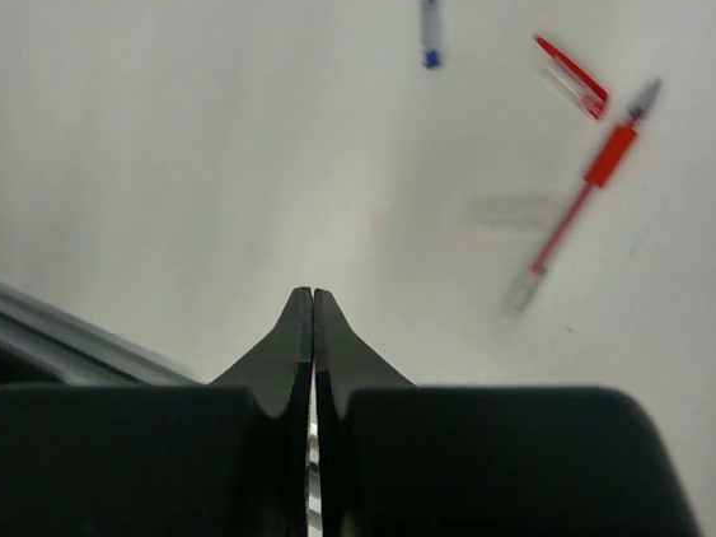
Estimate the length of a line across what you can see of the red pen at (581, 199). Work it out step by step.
Physical size ≈ 12.6 cm
Edges: (514, 304), (659, 80)
Size in pixels = sqrt((659 - 514)^2 + (304 - 80)^2) = 267 px
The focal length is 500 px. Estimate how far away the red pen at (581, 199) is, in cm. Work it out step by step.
Depth = focal length * physical size / size in pixels = 500 * 12.6 / 267 = 23.6 cm
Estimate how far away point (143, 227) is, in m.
0.344
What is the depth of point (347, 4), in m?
0.282
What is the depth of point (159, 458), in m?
0.032
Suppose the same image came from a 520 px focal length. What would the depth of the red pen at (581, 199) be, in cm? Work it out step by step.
Depth = focal length * physical size / size in pixels = 520 * 12.6 / 267 = 24.5 cm
